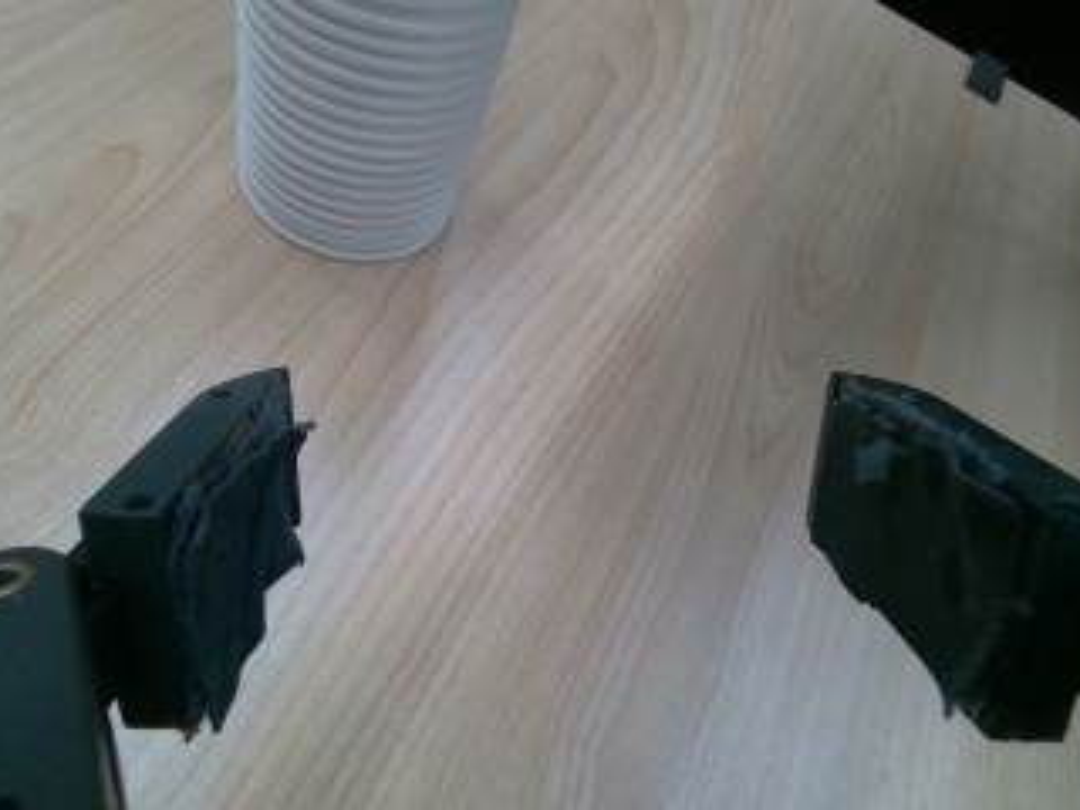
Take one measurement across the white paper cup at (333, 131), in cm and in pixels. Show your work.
True size ~ 7.0 cm
Opposite edges: (237, 131), (477, 131)
Size in the image = 477 - 237 = 240 px
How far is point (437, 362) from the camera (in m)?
0.223
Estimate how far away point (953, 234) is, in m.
0.329
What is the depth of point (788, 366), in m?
0.261
